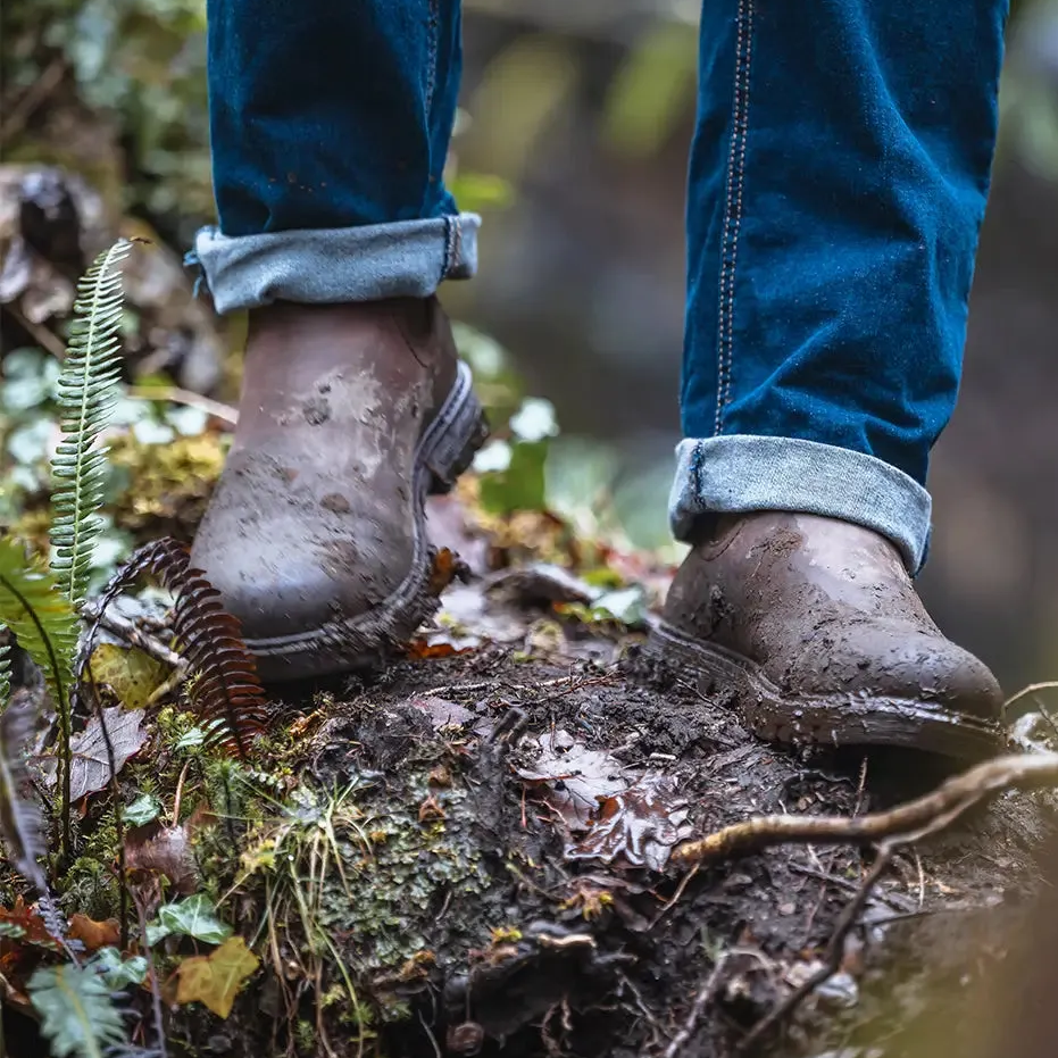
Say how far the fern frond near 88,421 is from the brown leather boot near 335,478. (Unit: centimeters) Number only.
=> 16.4
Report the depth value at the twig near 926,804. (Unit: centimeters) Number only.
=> 86.3
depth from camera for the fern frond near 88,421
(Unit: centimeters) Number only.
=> 108.6
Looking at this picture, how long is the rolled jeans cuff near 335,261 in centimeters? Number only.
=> 19.5
